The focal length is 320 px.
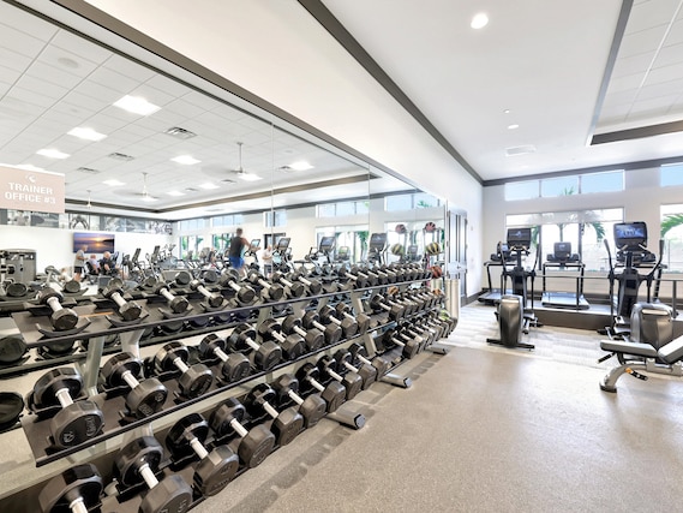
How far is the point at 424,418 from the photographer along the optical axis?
106 inches

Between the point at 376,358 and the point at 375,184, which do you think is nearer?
the point at 376,358

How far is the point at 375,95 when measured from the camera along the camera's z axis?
13.2ft

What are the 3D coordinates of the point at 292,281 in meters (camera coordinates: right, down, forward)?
(-0.39, 0.20, 2.49)

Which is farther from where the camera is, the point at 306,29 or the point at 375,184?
the point at 375,184

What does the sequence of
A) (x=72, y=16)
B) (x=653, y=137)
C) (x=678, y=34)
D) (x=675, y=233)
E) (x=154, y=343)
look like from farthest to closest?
(x=675, y=233), (x=653, y=137), (x=678, y=34), (x=154, y=343), (x=72, y=16)

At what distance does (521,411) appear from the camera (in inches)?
113

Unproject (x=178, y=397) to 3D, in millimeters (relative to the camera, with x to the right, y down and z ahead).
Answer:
(-807, 691, 1540)

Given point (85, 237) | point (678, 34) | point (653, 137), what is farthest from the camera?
point (653, 137)

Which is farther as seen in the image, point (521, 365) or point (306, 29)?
point (521, 365)

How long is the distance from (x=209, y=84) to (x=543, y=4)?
320 cm

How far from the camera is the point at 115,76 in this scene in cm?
177

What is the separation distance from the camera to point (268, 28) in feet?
7.88

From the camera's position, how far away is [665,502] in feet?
6.01

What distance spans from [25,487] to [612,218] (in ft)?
36.9

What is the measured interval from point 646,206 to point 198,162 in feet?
33.5

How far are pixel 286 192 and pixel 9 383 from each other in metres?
2.82

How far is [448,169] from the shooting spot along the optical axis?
7.09 meters

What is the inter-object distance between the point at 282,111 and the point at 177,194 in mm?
1045

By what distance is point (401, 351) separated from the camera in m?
3.70

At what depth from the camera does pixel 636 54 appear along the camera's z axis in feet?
13.6

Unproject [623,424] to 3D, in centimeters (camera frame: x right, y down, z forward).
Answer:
(225, 135, 268)

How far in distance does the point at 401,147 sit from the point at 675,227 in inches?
305
